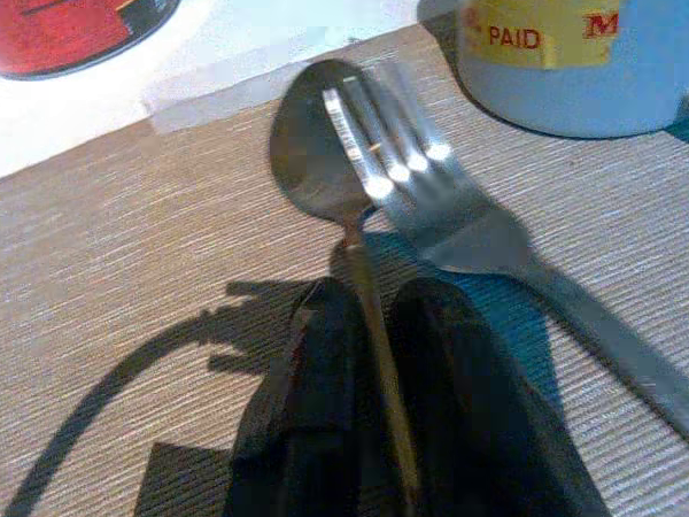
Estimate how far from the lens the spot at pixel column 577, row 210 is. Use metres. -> 0.118m
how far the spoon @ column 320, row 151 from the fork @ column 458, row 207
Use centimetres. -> 4.6cm
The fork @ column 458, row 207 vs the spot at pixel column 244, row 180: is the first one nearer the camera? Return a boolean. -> true
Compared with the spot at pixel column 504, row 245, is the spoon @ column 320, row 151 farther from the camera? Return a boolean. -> true
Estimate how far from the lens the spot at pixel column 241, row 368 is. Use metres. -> 0.111m
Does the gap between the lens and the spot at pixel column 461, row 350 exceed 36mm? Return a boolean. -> true
